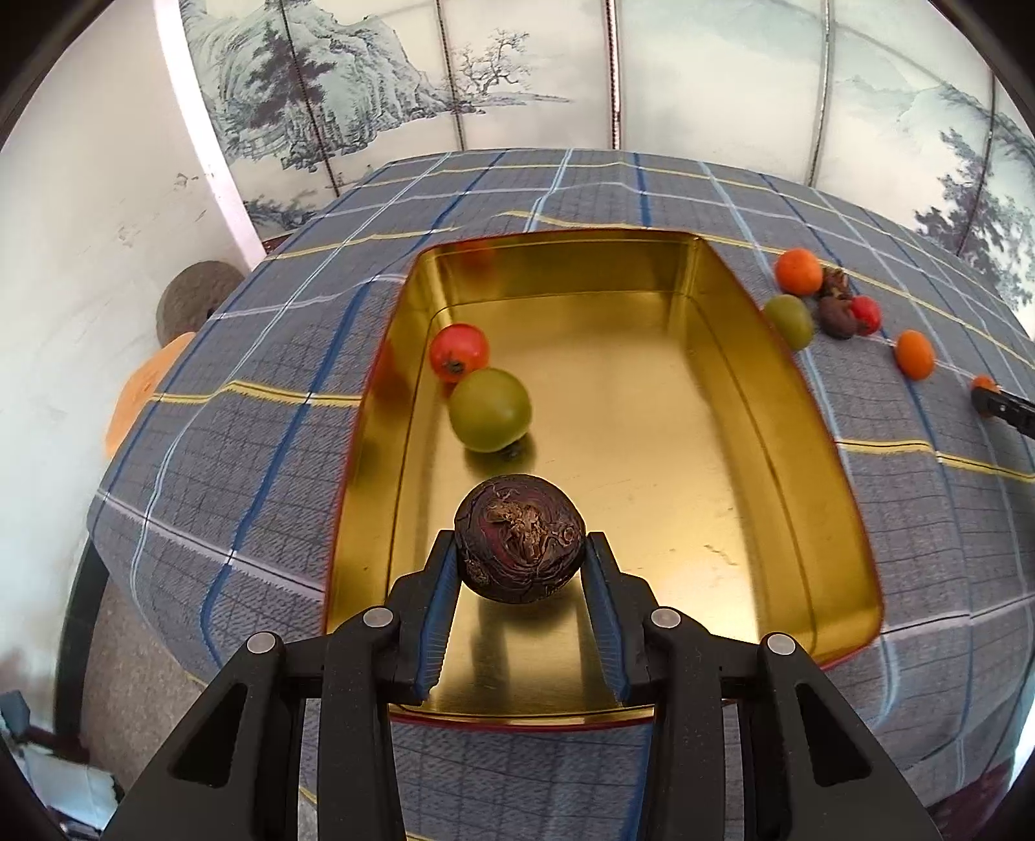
Which direction of camera yaw, left or right, would take the gold tin tray located at (809, 415) farther from the middle of the image?
A. left
B. right
Answer: A
Should a planner that only sees the right half of the picture be able to grasp the gold tin tray located at (809, 415)?
A. yes
B. no
Answer: A
Flicking between left and right images of a stereo camera here, which would appear to jump more: the dark wrinkled fruit located at (519, 539) or the green fruit located at (490, 409)?
A. the green fruit
B. the dark wrinkled fruit
Answer: B
If the robot must leave behind whichever item appears nearer the top of the photo, which of the red fruit located at (458, 351) or the dark wrinkled fruit located at (519, 539) does it take?
A. the dark wrinkled fruit
B. the red fruit
Answer: A
